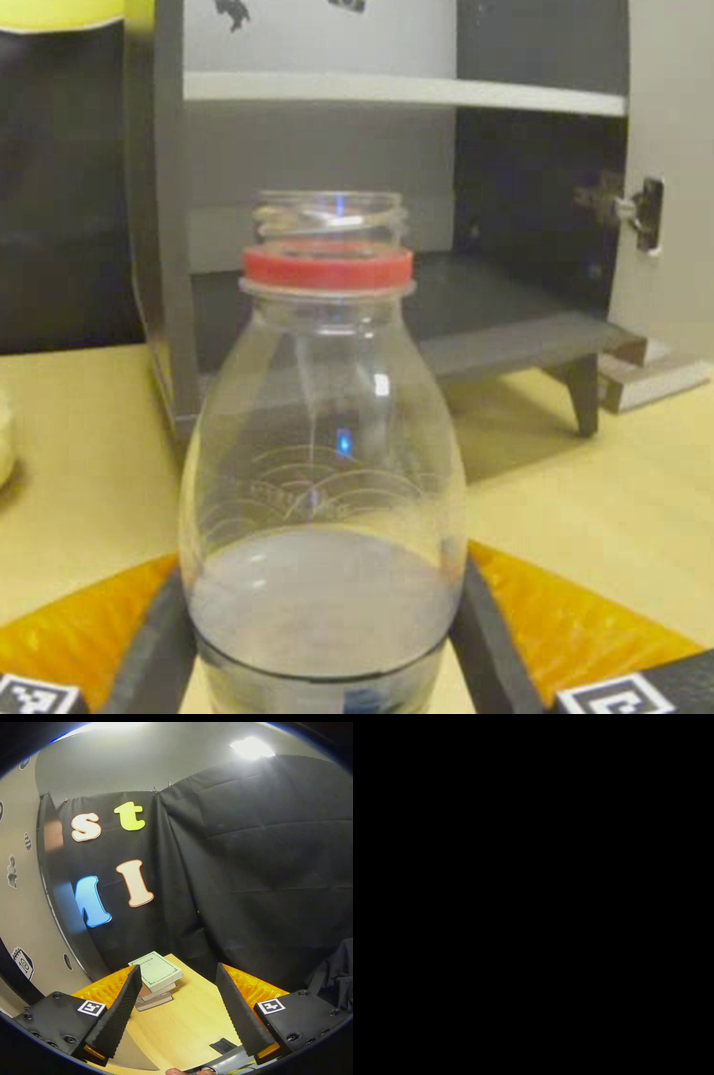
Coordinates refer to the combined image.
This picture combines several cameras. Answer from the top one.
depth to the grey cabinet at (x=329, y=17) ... 53.9 cm
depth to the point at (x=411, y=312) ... 48.1 cm
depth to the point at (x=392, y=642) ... 11.2 cm
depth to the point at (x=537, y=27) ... 48.5 cm
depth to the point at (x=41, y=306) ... 66.4 cm
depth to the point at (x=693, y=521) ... 41.1 cm
